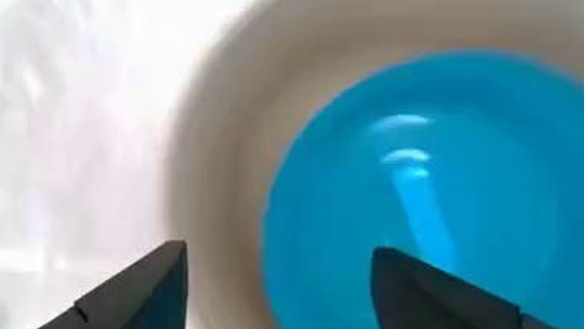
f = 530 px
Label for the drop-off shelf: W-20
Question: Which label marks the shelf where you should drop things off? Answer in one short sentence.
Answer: The drop-off shelf is labelled W-20.

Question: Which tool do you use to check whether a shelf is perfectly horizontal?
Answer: A spirit level

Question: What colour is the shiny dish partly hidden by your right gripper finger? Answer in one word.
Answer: Blue

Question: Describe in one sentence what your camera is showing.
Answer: A shiny blue dish sits inside a larger beige-grey one on a pale surface, with two dark gripper fingers at the bottom edge.

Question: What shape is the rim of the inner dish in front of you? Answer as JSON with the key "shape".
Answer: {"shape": "round"}

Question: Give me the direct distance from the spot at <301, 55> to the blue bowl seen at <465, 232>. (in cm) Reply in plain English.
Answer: roughly 9.7 cm

